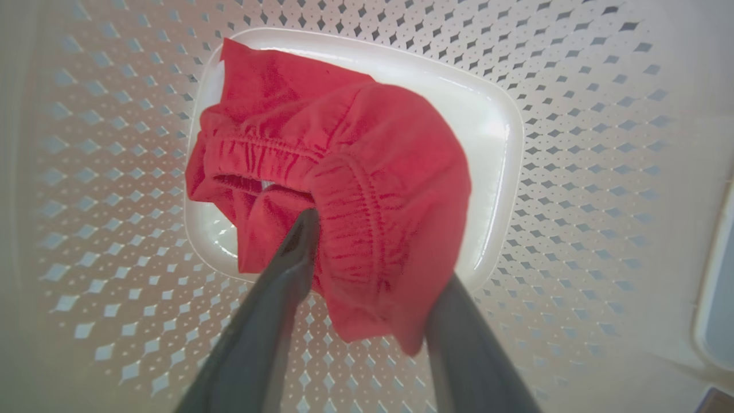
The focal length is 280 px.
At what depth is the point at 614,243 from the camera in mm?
167

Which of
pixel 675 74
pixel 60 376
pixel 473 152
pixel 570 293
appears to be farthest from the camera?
pixel 473 152

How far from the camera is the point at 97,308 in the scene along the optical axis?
118 millimetres

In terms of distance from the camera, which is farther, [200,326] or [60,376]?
[200,326]

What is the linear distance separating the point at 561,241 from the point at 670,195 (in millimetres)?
69

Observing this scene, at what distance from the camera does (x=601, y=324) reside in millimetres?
161

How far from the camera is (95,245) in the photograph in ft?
0.41

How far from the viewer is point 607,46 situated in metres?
0.15

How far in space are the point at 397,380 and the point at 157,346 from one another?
0.12 m

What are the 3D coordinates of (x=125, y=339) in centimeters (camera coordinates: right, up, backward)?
(-10.7, -6.2, -12.2)

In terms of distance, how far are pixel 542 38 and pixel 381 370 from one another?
0.21 metres

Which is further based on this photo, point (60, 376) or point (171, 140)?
point (171, 140)

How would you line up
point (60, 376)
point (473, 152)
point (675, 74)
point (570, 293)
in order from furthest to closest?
1. point (473, 152)
2. point (570, 293)
3. point (675, 74)
4. point (60, 376)

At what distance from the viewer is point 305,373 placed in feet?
0.49

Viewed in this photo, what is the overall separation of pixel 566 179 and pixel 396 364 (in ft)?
0.58

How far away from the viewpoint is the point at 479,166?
239 millimetres

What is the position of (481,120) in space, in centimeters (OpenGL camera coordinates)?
(9.6, 6.5, -23.2)

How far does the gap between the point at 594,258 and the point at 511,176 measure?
0.09 m

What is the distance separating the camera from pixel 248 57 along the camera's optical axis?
0.19 m

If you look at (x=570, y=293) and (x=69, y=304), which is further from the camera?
(x=570, y=293)

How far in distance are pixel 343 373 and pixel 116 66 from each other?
18.4 centimetres

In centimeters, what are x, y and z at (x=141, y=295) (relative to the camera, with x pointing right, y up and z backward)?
(-11.4, -4.9, -14.1)

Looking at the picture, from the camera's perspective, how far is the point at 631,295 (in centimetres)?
15.2
